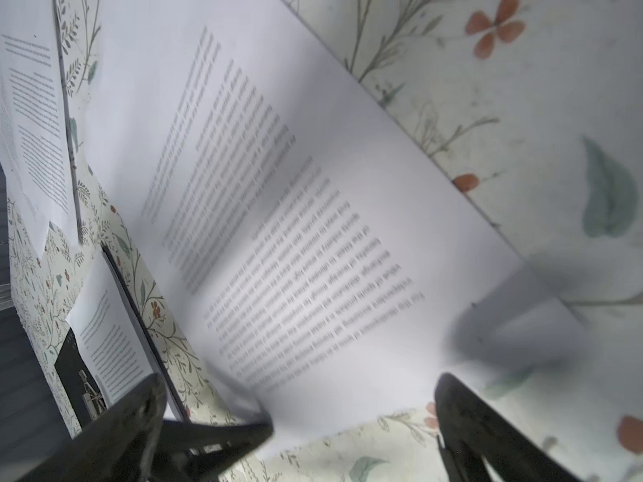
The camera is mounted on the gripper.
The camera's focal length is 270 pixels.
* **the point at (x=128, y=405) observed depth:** 72 mm
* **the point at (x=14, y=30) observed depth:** 269 mm
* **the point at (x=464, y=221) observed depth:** 96 mm
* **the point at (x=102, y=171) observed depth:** 231 mm
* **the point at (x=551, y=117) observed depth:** 80 mm
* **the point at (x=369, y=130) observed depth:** 105 mm
